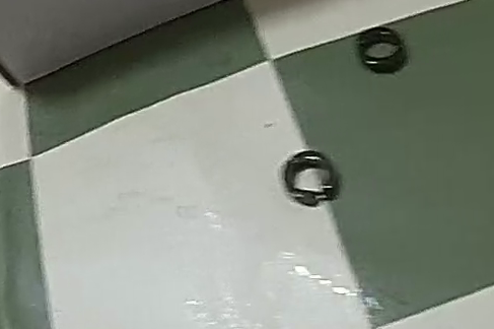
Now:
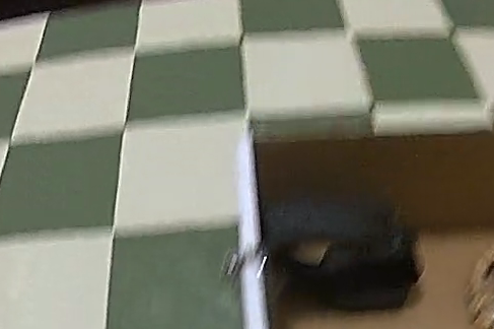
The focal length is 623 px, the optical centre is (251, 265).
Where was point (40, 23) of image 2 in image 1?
out of view
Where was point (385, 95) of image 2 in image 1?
out of view
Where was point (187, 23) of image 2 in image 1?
out of view
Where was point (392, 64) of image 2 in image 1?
out of view
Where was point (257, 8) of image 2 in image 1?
out of view
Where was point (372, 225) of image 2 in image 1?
out of view
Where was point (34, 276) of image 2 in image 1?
out of view
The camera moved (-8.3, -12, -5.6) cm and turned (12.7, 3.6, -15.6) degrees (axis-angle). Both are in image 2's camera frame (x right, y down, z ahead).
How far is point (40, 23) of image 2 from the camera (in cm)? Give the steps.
Same point in image 1: out of view, so can't triangulate
Estimated depth ≈ 45.0 cm
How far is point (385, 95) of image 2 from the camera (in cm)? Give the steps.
Same point in image 1: out of view, so can't triangulate
Estimated depth ≈ 37.5 cm
